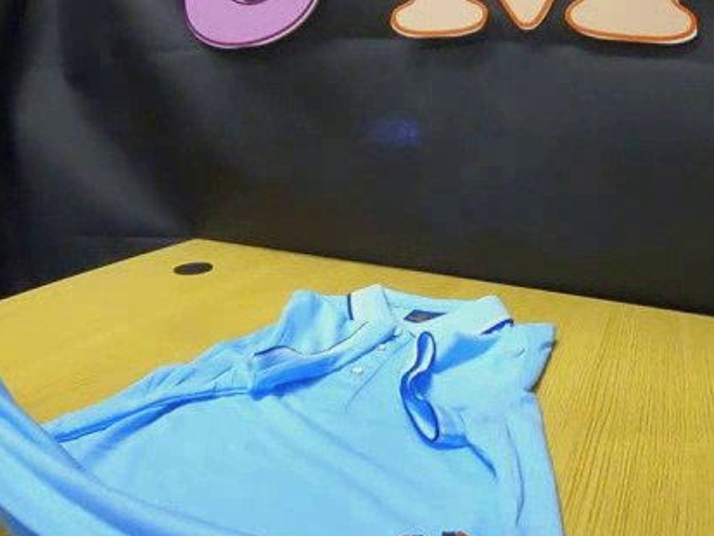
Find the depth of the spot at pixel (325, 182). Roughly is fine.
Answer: 29 inches
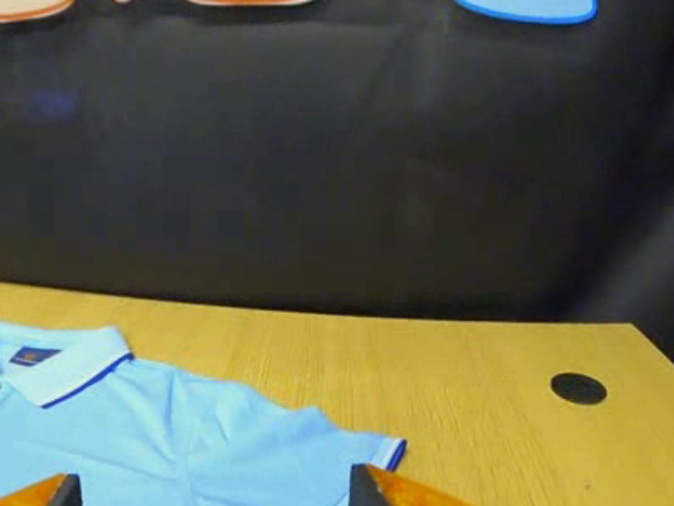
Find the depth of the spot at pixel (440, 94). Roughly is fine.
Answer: 20 inches
